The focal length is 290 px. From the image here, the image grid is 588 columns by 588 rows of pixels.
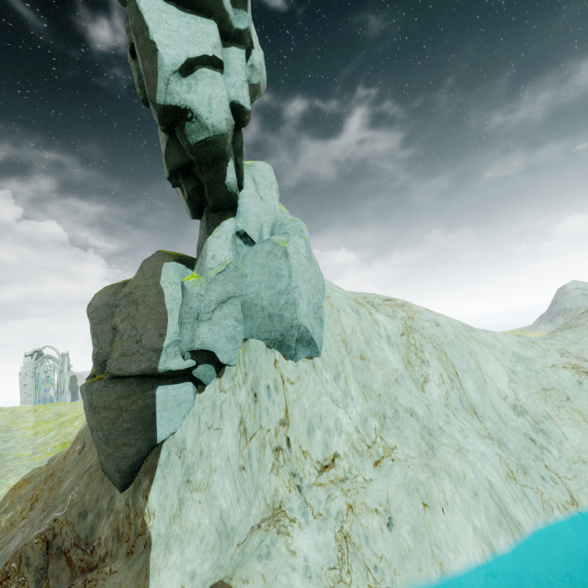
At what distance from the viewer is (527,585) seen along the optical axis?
9.83 m

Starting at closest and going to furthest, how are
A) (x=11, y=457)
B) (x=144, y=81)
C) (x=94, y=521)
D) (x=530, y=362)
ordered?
(x=144, y=81)
(x=94, y=521)
(x=530, y=362)
(x=11, y=457)

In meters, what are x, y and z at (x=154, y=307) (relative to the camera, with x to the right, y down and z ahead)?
(-7.02, 0.67, 14.83)

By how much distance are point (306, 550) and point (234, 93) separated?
720 inches

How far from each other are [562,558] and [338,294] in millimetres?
13530

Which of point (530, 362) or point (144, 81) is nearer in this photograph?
point (144, 81)

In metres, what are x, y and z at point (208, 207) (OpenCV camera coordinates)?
(-4.53, -4.58, 15.52)

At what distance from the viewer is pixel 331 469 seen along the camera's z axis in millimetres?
12242

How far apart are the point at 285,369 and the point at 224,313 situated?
4.02m

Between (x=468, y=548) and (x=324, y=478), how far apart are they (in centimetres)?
529

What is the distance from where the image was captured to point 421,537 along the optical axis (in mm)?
10336

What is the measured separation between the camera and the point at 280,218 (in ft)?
56.8

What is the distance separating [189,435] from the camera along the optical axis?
1420 cm

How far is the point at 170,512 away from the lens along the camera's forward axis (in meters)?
12.7

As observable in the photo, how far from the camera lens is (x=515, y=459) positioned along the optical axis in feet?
41.8

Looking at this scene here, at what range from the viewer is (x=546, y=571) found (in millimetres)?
10211

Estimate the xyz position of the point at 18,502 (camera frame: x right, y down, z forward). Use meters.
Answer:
(-15.19, 11.49, 16.23)

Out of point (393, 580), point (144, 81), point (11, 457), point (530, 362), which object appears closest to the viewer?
point (393, 580)

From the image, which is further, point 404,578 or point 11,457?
point 11,457

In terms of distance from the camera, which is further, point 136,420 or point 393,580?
point 136,420

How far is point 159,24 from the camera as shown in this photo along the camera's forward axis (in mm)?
11500

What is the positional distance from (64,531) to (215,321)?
1101 centimetres

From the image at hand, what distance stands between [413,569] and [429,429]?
4.83 metres
